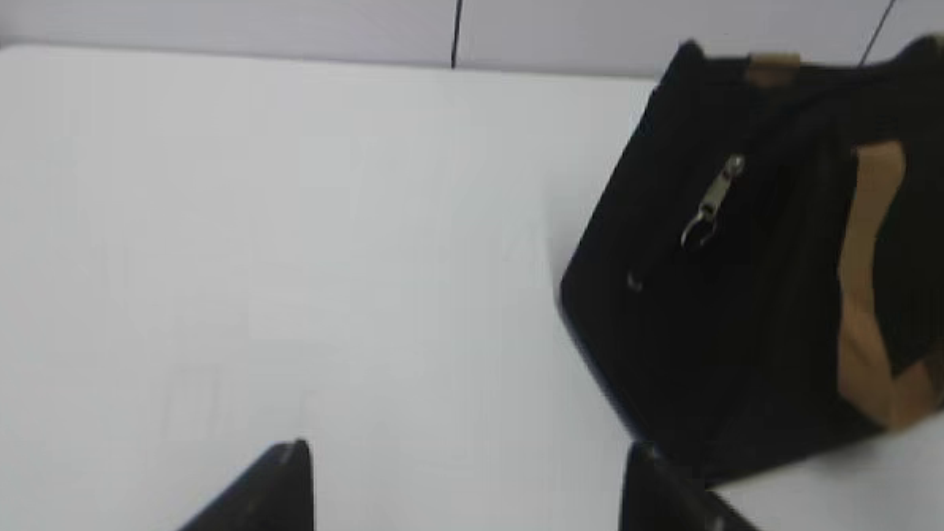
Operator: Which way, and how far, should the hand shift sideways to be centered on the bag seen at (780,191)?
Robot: Probably 13.6 cm to the right.
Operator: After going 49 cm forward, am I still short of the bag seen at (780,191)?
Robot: No
